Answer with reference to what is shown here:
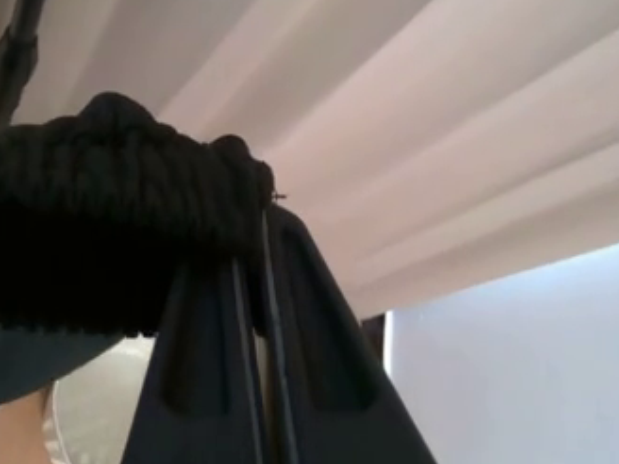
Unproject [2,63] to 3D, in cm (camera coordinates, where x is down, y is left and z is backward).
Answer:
(-13.2, 23.6, -44.1)

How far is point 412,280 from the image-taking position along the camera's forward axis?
1.391m

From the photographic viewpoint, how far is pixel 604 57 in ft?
2.426

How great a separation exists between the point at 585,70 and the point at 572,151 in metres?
0.184

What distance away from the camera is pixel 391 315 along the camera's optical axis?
5.046 ft

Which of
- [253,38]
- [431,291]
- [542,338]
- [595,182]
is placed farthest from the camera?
[431,291]

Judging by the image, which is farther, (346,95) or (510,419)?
(510,419)

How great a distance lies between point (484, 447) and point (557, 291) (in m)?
0.315

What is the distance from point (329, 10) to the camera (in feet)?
2.252

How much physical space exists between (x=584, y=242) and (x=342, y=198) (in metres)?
0.419

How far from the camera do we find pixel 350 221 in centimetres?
115.5

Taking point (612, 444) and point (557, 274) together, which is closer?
point (612, 444)

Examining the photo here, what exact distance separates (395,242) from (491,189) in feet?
0.832

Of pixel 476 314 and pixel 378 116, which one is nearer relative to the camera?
pixel 378 116

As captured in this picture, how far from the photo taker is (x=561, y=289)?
1.181 meters

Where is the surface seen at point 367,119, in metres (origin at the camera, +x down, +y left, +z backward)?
(-0.149, -0.072, -0.840)

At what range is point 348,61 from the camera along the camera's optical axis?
729mm

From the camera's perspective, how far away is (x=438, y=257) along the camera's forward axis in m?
1.302

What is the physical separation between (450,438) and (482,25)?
852 millimetres

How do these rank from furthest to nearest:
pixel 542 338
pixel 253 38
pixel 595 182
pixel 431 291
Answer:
pixel 431 291
pixel 542 338
pixel 595 182
pixel 253 38

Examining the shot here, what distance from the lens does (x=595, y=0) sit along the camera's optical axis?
658 mm

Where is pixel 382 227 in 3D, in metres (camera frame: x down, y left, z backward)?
(-0.008, -0.127, -1.171)

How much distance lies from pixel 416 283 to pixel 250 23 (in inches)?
33.57
